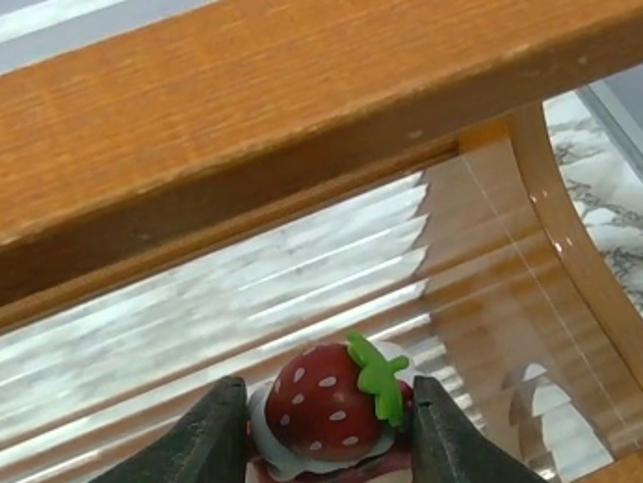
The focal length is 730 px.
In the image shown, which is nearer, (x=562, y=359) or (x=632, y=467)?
(x=632, y=467)

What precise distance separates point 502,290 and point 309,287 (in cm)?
16.0

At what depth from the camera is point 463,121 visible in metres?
0.073

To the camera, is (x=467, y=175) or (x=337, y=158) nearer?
(x=337, y=158)

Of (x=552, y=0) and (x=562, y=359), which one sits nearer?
(x=552, y=0)

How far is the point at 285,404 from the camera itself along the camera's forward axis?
0.133 meters

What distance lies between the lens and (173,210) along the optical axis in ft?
0.222

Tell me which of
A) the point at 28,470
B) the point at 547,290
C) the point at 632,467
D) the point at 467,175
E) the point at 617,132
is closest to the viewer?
the point at 632,467

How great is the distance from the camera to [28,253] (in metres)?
0.065

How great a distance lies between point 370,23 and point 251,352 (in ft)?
1.020

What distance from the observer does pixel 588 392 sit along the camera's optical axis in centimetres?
19.9

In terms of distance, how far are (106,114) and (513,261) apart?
0.563 ft

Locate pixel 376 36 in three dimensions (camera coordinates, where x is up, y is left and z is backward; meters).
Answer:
(0.019, -0.005, -0.071)

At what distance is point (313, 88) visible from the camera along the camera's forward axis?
6.8cm

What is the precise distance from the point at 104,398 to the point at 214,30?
0.326 m

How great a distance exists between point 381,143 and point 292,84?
10 mm

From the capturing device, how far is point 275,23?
2.87 inches

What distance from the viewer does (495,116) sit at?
2.93 inches

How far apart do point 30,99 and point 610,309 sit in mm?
151

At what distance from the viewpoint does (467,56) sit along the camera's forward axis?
0.069 metres

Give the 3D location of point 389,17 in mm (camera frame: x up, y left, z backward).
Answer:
(22, -7, -72)

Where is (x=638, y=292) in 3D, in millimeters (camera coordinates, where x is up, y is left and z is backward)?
(-26, -165, -371)

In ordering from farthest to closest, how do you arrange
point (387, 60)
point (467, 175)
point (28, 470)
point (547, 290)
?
point (28, 470)
point (467, 175)
point (547, 290)
point (387, 60)
